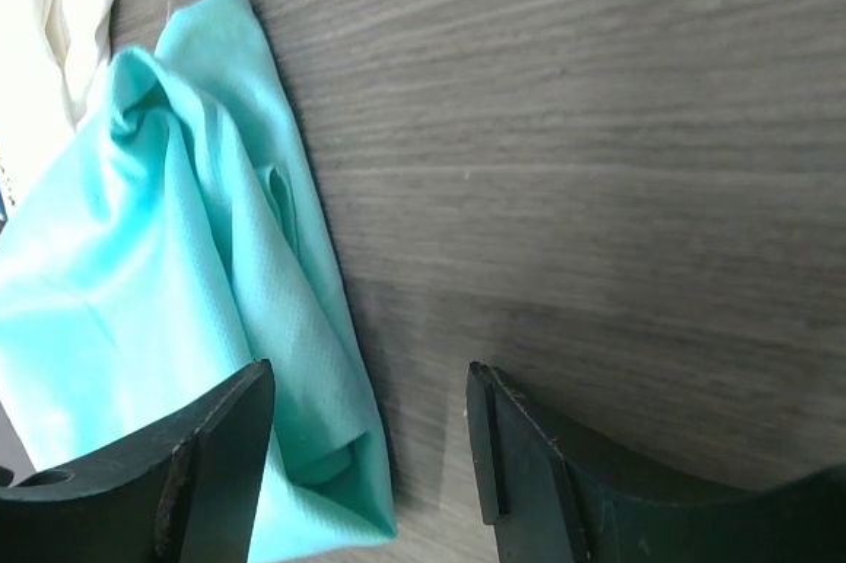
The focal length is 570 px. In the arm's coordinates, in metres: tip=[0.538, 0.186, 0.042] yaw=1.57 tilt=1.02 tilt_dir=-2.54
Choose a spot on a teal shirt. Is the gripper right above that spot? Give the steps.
Teal shirt: pixel (167, 260)
Where the gripper would land: (426, 366)
Offset right in the picture ≈ -0.073 m
Offset up in the picture ≈ 0.031 m
Picture right, in the arm's axes = (cos(yaw), sin(yaw)) = (cos(1.57), sin(1.57)) = (0.001, 1.000)
Picture up, in the arm's axes = (-sin(yaw), cos(yaw)) = (-1.000, 0.001)
Move = offset right · picture right + offset up · picture up = -0.073 · (0.001, 1.000) + 0.031 · (-1.000, 0.001) = (-0.031, -0.073) m
New position = tip + move = (0.538, 0.186) + (-0.031, -0.073) = (0.507, 0.113) m
Distance to move = √((-0.031)² + (-0.073)²) = 0.079 m
Lined up (within 0.02 m)? 0.079 ≥ 0.02, so no
